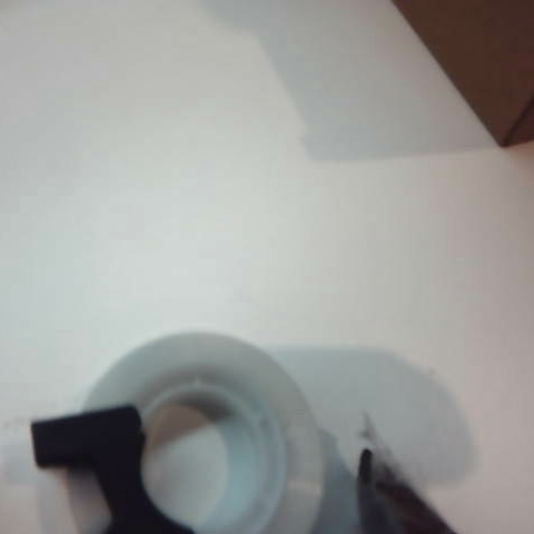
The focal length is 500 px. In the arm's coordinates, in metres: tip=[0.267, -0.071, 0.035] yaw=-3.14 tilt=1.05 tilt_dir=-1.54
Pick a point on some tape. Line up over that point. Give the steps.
Tape: at (287, 428)
Spot straight below the gripper: (165, 481)
Offset right in the picture ~ 0.025 m
Offset up in the picture ~ 0.010 m
Picture right, in the arm's axes = (cos(yaw), sin(yaw)) = (cos(-3.14), sin(-3.14)) = (-1.000, -0.002)
Picture up, in the arm's axes = (-sin(yaw), cos(yaw)) = (0.002, -1.000)
Move = offset right * picture right + offset up * picture up = 0.025 * (-1.000, -0.002) + 0.010 * (0.002, -1.000) = (-0.025, -0.010) m
Target = tip + move = (0.267, -0.071) + (-0.025, -0.010) = (0.242, -0.081) m
Distance to move = sqrt((-0.025)**2 + (-0.010)**2) = 0.027 m
Lined up to begin with (within 0.02 m)? 0.027 >= 0.02, so no
